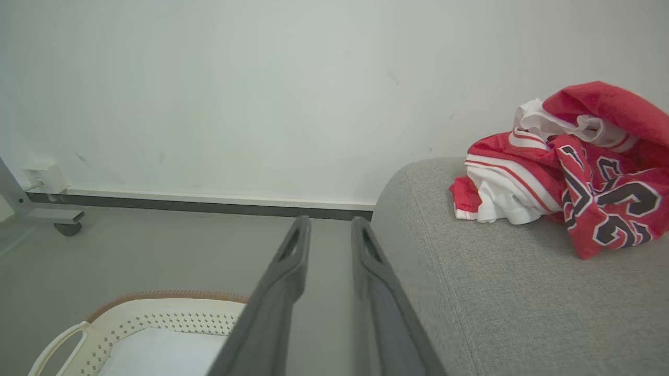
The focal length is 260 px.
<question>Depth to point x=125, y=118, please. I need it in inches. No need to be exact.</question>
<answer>26 in</answer>
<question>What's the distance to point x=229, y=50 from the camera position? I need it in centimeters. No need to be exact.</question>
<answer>56 cm</answer>
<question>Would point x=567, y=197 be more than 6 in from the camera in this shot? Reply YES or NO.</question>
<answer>YES</answer>
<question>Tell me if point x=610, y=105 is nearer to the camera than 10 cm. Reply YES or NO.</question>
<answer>NO</answer>
